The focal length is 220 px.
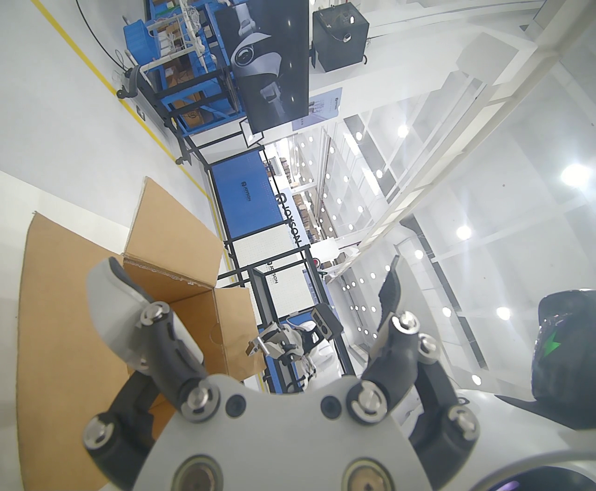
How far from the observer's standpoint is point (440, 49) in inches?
121.77

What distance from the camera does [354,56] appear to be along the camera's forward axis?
9.930 feet

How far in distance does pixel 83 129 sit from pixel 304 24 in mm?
2020

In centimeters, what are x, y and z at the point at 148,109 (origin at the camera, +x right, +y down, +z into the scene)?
(-143.4, -148.1, 225.6)

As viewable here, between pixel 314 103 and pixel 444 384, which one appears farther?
pixel 314 103

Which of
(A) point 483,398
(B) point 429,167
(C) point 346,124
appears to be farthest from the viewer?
(C) point 346,124

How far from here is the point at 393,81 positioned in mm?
3446

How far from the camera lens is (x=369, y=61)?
319.4cm

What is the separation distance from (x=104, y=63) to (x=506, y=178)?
5714 mm

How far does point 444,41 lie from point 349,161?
2764mm

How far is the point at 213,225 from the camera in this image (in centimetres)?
324.4

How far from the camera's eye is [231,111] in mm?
2854

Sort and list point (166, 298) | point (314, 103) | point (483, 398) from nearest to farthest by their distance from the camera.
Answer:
1. point (483, 398)
2. point (166, 298)
3. point (314, 103)

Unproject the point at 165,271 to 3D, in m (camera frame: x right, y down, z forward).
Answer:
(-0.202, 0.038, 0.371)

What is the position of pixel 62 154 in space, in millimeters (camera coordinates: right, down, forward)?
(-1153, -494, 1069)

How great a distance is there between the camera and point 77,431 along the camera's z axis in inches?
6.02

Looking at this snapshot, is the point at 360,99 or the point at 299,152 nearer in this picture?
the point at 360,99

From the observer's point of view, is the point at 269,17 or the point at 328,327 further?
the point at 269,17

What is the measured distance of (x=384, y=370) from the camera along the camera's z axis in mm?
65

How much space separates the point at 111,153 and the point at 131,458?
1.96m

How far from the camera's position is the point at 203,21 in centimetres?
233.6

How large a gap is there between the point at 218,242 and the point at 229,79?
2455mm

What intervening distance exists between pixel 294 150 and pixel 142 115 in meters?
3.83
